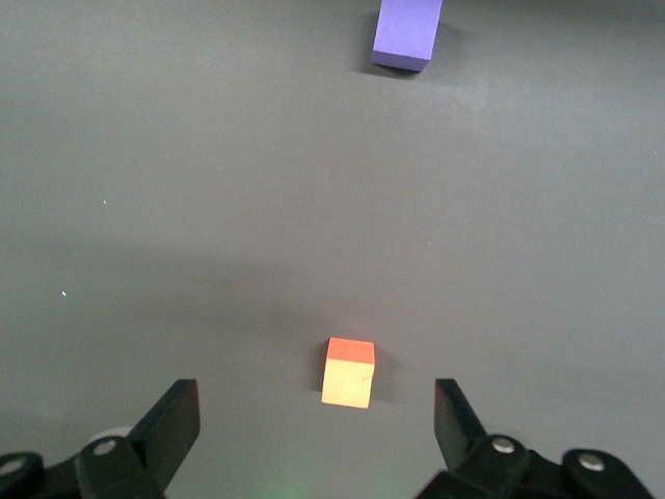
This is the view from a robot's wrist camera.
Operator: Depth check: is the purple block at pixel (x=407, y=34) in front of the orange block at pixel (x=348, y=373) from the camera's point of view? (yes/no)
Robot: yes
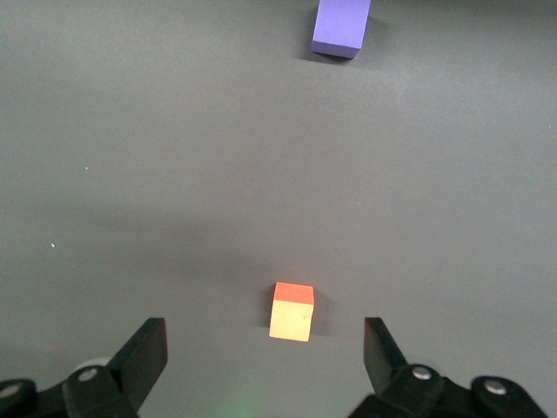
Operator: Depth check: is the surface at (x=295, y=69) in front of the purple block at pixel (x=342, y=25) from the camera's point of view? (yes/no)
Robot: no
